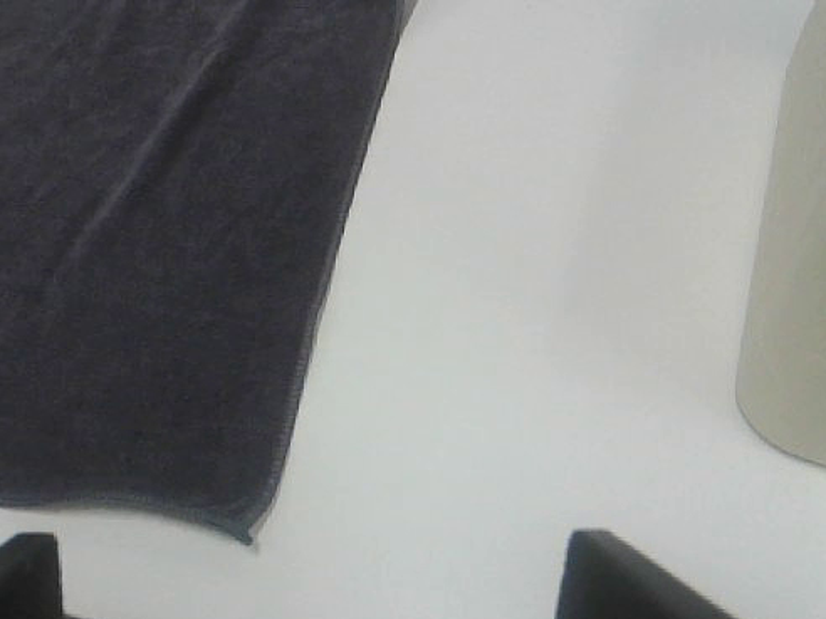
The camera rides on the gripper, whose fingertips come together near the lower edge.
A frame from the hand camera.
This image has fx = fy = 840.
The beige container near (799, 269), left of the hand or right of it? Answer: Right.
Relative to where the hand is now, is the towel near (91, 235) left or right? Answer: Left.
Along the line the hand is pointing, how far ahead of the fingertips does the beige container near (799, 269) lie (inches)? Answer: 9 inches.
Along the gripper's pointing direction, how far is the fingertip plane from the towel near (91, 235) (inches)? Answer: 14 inches.
